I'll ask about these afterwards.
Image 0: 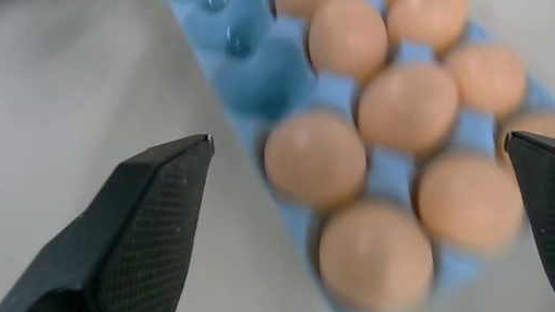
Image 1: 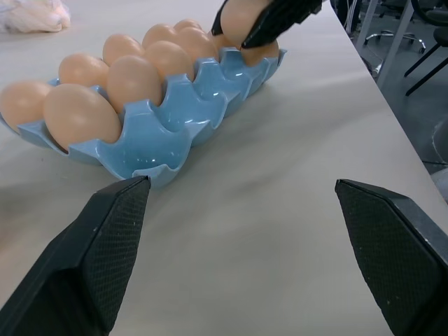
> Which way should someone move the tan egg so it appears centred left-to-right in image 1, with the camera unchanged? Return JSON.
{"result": "right"}
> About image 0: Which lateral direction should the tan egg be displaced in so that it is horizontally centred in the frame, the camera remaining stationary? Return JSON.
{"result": "left"}
